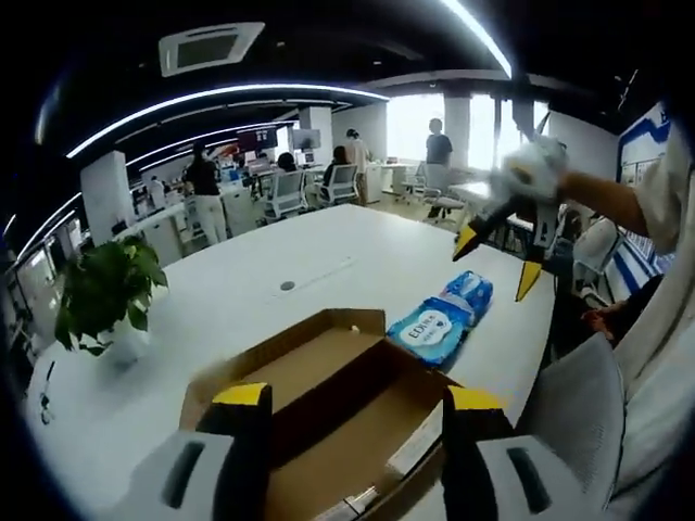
Operator: Does the point at (394,418) or the white table @ (272,270) sit farther from the camera?
Robot: The white table @ (272,270) lies farther out.
Operator: If I'm looking through this camera, how far away is the point at (286,242)? In cm, please.
Robot: Roughly 84.9 centimeters from the viewpoint.
Operator: What's the z-distance of the point at (235,212) from the camera? In cm, please.
Robot: Roughly 257.2 centimeters from the viewpoint.
Operator: Tell me the distance from the viewpoint to the point at (425,305). In cm, please.
Robot: Roughly 46.2 centimeters.
Operator: What is the depth value of the point at (313,317)? In cm, please.
Robot: I'd estimate 42.3 centimeters.
Operator: Checking: how far is the point at (418,342) from my camera right now? In cm, please.
Robot: It's about 37.3 centimeters away.
Operator: I'd like the distance from the camera to the point at (289,353). In cm, please.
Robot: I'd say 38.6 centimeters.
Operator: Give me the direct distance from the white table @ (272,270) to the point at (313,317). In cm, please.
Robot: 32.4 centimeters or so.
